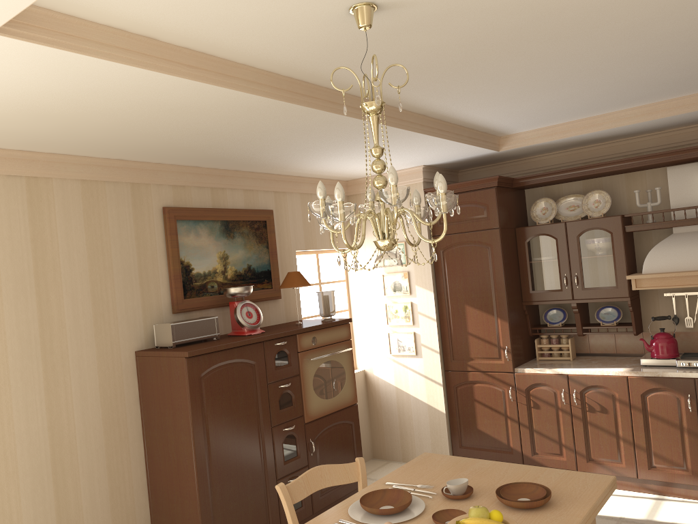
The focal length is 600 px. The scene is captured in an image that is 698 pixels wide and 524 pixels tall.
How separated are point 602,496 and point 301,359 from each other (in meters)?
2.21

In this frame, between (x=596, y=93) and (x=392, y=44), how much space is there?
1697 millimetres

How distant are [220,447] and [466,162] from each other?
2.96 metres

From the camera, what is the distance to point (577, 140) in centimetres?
449

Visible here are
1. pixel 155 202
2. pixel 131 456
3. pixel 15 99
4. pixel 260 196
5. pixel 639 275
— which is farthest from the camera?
pixel 260 196

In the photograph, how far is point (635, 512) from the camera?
3.85 meters

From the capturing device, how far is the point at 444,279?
496 centimetres

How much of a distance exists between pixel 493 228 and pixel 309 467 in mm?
2233

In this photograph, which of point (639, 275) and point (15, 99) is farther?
point (639, 275)

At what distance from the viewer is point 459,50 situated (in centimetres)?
258

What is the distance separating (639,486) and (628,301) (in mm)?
1274

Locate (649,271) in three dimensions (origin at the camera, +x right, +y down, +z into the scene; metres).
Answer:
(2.10, 0.07, 4.24)

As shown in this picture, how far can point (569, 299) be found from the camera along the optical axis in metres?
4.64

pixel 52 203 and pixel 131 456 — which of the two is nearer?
pixel 52 203

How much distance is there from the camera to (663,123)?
4129 mm

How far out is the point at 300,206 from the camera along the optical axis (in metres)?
4.94

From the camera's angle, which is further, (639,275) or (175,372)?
(639,275)

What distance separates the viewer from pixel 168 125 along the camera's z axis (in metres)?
2.96

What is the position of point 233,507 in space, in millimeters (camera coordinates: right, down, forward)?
(-674, 1431, 3529)

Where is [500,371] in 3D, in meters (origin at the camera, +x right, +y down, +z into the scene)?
(1.18, 0.85, 4.69)

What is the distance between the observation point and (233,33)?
2.17m

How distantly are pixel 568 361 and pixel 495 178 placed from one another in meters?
1.53

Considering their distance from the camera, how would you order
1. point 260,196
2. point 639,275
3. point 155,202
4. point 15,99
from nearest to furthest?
point 15,99 < point 155,202 < point 639,275 < point 260,196
